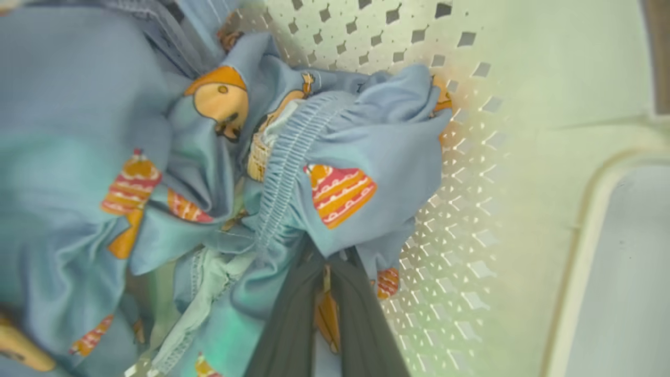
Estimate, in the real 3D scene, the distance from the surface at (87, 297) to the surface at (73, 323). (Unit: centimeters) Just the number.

1.0

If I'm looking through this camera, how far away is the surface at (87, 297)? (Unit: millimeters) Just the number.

89

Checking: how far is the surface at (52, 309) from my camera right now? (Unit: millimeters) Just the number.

78

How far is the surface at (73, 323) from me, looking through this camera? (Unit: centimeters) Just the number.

8.7

